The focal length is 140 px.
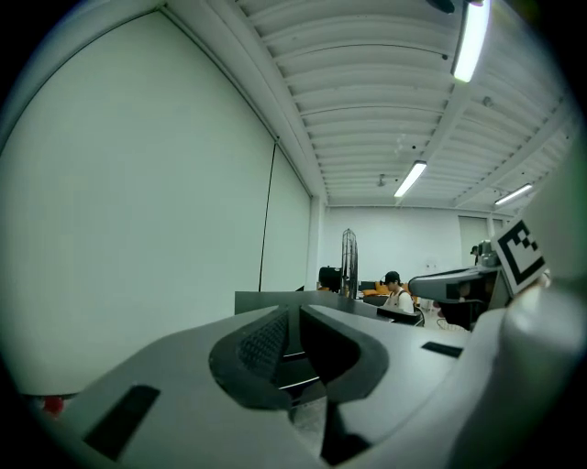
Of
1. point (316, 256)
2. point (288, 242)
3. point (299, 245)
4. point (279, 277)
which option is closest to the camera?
point (279, 277)

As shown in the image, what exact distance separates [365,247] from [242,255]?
3.32 m

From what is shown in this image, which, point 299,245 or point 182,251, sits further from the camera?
point 299,245

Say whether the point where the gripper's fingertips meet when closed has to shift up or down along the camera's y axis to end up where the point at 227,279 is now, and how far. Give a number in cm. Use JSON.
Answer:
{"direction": "down", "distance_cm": 26.3}

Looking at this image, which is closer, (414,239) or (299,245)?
(299,245)

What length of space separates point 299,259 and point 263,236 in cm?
124.9

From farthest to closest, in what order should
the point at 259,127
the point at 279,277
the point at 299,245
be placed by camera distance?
the point at 299,245 > the point at 279,277 > the point at 259,127

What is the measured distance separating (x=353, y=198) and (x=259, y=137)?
3.17 meters

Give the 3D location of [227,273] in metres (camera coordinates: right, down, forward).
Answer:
(-0.464, 0.270, 0.929)

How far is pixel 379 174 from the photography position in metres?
2.47

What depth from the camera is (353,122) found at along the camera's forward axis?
1.47m

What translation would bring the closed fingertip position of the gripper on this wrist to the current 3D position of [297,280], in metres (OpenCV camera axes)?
(0.087, 0.747, 2.295)

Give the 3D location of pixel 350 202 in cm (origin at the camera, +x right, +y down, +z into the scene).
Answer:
(163.7, -93.4, 365.3)

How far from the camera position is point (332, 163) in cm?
242.4

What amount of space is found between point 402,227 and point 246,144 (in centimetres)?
403.4

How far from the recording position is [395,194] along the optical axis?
2.43 meters

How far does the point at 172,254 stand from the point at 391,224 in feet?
14.06

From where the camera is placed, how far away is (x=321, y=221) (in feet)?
10.94

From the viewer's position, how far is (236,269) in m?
1.01

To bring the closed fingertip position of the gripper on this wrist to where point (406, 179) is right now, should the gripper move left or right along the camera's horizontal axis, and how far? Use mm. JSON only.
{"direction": "right", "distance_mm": 1920}

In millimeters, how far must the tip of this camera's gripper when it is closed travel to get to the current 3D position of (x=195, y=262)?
822

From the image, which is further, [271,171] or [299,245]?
[299,245]

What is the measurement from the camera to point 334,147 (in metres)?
2.03

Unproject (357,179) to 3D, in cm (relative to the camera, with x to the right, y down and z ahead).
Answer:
(144.2, -127.2, 278.7)

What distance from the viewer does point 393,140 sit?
1.59 meters

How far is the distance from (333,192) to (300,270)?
230.4 centimetres

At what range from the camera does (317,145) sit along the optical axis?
2.02 m
